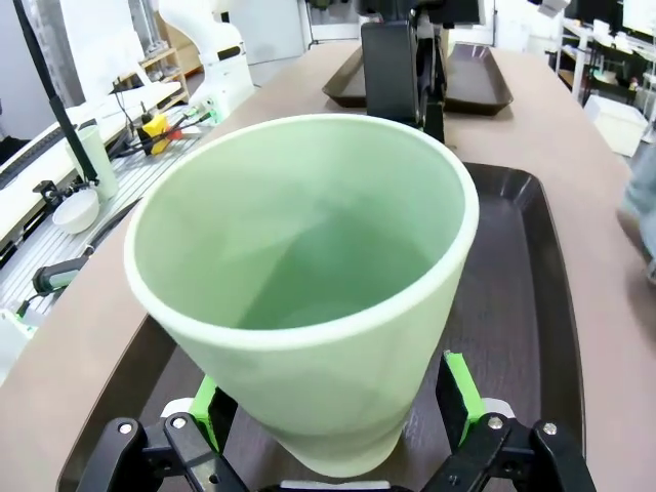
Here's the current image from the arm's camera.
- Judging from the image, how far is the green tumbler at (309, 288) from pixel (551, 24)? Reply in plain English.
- My estimate is 4.379 meters.
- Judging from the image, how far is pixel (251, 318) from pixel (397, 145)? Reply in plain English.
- My estimate is 0.079 meters.
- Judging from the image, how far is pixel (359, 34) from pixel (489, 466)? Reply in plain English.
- My estimate is 4.348 meters.
